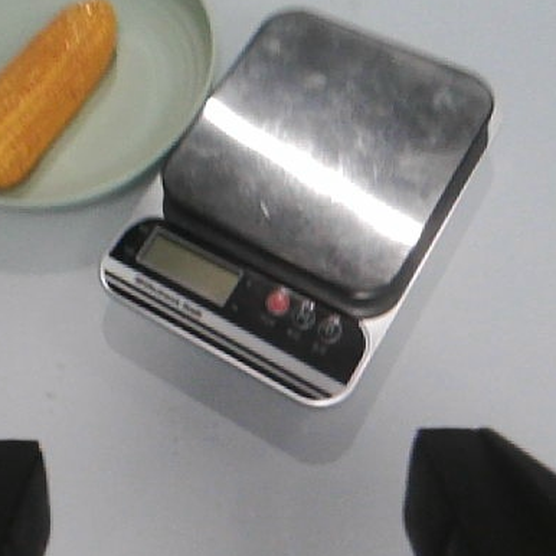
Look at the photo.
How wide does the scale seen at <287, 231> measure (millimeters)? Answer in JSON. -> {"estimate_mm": 141}
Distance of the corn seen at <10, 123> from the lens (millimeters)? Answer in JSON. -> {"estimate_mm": 397}
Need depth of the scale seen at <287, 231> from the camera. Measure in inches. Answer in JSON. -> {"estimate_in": 13.9}
